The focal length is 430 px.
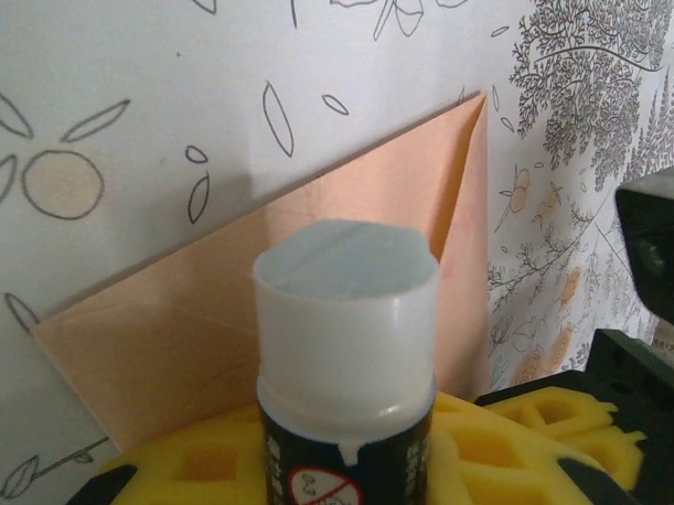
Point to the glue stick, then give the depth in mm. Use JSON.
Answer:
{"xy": [344, 322], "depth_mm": 46}

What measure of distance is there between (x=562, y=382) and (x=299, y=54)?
0.404ft

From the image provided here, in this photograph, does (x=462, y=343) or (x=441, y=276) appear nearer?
(x=441, y=276)

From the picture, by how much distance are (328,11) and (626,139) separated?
0.202 m

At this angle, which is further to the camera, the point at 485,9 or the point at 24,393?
the point at 485,9

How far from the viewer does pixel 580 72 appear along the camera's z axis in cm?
15.6

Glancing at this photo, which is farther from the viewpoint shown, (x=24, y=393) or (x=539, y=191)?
(x=539, y=191)

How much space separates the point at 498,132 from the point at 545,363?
14.3cm

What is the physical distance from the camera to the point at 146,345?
68 millimetres

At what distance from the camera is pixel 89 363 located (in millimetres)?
63

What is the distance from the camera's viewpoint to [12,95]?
5.0 centimetres

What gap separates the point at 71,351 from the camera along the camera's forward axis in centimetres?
6.1

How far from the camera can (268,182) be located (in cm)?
7.7

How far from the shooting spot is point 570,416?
12.2 centimetres

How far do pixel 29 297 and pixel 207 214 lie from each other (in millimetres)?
27

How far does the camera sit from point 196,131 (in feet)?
0.217

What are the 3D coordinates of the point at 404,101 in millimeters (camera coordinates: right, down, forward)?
(15, -34, 96)

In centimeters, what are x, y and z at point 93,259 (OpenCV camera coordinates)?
(-3.5, 0.1, 6.0)

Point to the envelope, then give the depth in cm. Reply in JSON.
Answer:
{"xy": [179, 333], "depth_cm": 7.2}
